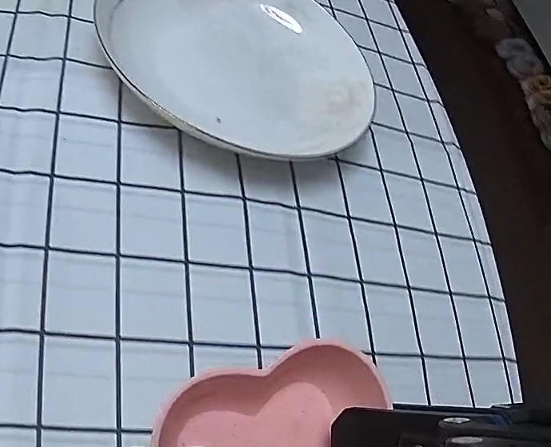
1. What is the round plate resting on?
A cloth with a grid pattern
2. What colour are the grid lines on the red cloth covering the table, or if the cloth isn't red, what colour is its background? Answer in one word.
White
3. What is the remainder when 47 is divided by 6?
The remainder is 5, because 6 times 7 is 42.
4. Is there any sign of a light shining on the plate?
Yes, there is a bright glare spot on the plate's glossy surface.
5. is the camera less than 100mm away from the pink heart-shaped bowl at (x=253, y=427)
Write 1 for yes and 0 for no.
0
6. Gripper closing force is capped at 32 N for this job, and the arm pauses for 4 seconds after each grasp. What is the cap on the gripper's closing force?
The gripper's closing force is capped at 32 N.
